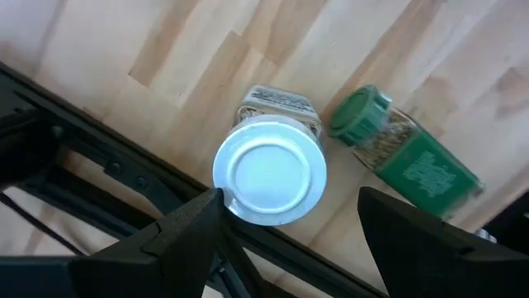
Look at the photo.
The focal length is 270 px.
<question>If this image were mirrored top-to-bottom, would the white lid then be to the left or right of the green-lidded spice jar?</question>
<answer>left</answer>
<question>Which side of the green-lidded spice jar would you tap to send it away from the middle of the picture, right or left?</question>
<answer>left</answer>
<question>A gripper starting at the camera moves straight at a fixed speed. Which of the white lid or the green-lidded spice jar takes more time to reach?</question>
<answer>the green-lidded spice jar</answer>
